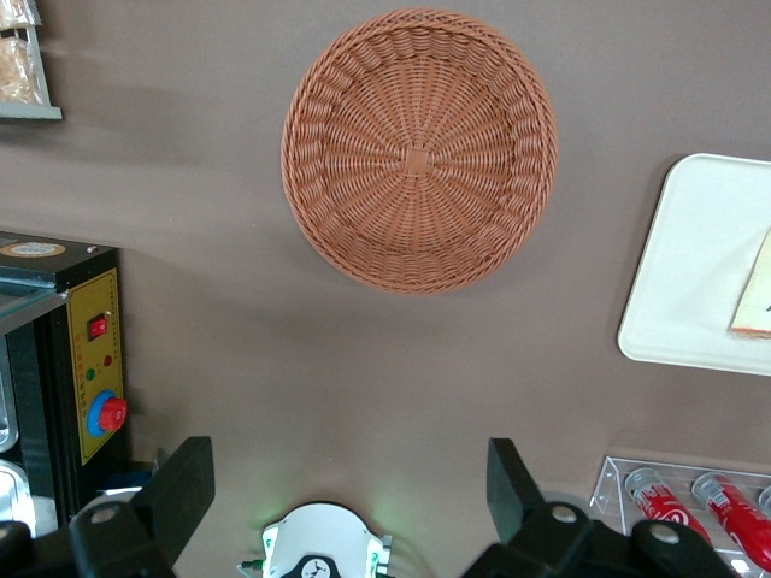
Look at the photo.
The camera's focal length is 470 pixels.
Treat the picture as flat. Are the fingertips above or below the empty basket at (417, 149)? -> below
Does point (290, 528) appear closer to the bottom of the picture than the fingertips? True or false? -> true
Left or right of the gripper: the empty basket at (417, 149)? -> right
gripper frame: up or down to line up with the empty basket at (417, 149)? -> up
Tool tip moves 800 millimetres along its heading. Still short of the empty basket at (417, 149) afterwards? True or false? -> false
